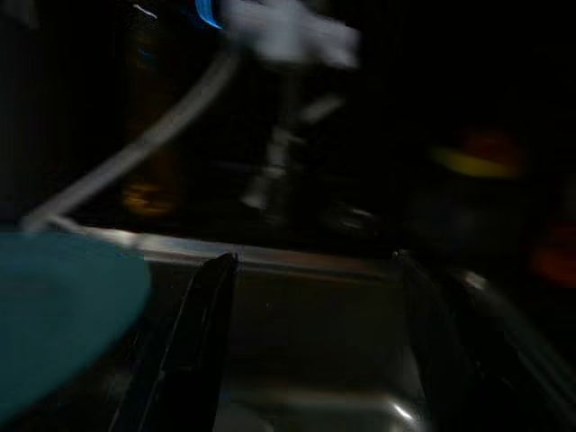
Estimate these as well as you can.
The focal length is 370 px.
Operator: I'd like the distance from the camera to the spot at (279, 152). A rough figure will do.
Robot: 0.41 m
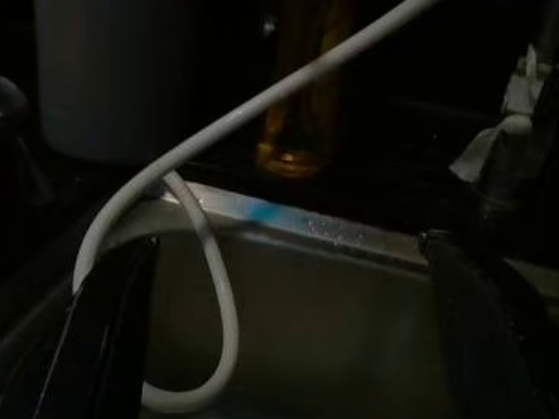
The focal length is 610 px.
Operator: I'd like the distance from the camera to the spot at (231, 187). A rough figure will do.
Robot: 0.45 m
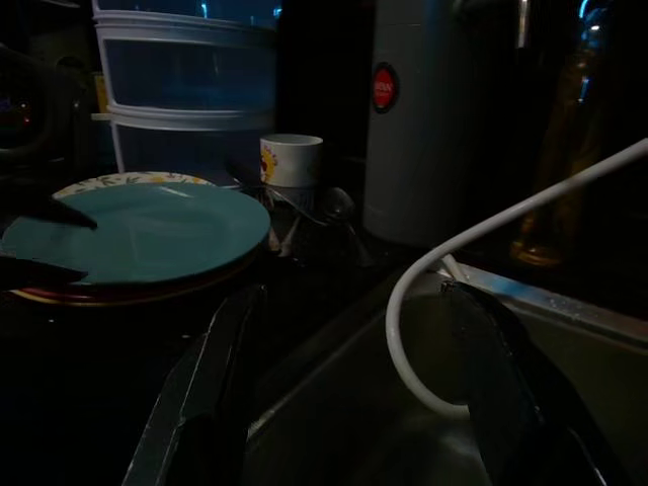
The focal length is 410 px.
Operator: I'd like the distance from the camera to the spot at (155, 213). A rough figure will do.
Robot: 0.41 m
